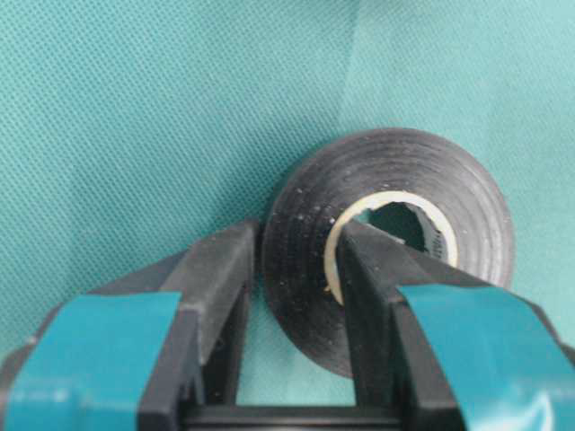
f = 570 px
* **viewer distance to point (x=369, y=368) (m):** 0.114
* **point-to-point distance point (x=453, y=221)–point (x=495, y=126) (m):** 0.043
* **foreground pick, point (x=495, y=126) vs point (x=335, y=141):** point (x=335, y=141)
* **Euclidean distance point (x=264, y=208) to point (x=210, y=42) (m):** 0.049
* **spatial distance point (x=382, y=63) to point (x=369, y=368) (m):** 0.093
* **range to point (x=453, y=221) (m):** 0.152
